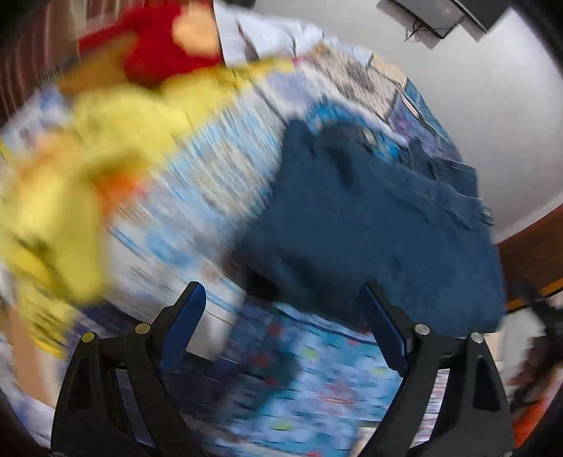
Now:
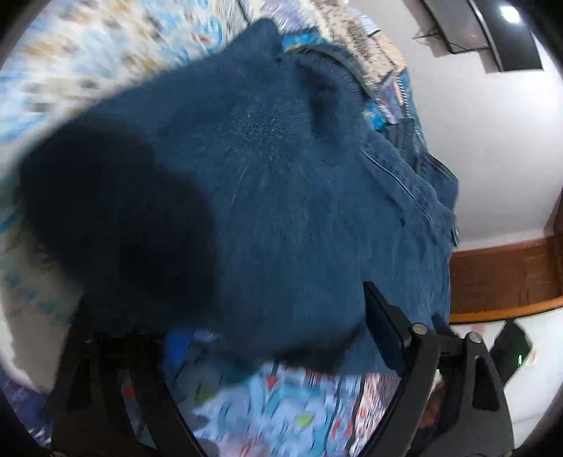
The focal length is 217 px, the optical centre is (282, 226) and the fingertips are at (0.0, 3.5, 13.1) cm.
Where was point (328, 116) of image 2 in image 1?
[353, 174]
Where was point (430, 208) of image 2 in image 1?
[451, 203]
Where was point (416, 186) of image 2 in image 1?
[433, 190]
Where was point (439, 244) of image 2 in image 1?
[473, 229]
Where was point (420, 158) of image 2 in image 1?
[435, 164]
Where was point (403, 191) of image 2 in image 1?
[423, 198]
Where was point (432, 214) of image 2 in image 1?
[456, 206]
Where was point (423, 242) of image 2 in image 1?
[453, 232]
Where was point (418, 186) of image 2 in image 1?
[435, 189]
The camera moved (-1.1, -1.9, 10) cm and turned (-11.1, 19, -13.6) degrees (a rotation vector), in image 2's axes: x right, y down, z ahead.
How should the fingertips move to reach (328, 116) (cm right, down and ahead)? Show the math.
In image 1: (353, 174)
Lens distortion: too large to triangulate
Depth ≈ 12.4 cm
Right of the camera ≈ 3.0 cm
Down from the camera ≈ -7.1 cm
From the fingertips = (right, down, depth) − fingertips = (3.0, -7.1, 12.4) − (0.0, 3.5, 13.1) = (3.0, -10.6, -0.7) cm
Is that point where the fingertips would close? no
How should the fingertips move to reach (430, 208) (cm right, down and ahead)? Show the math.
In image 1: (451, 203)
Lens distortion: too large to triangulate
Depth ≈ 22.9 cm
Right of the camera ≈ 18.9 cm
Down from the camera ≈ -2.3 cm
From the fingertips = (right, down, depth) − fingertips = (18.9, -2.3, 22.9) − (0.0, 3.5, 13.1) = (18.9, -5.8, 9.8) cm
Is that point where the fingertips would close? no
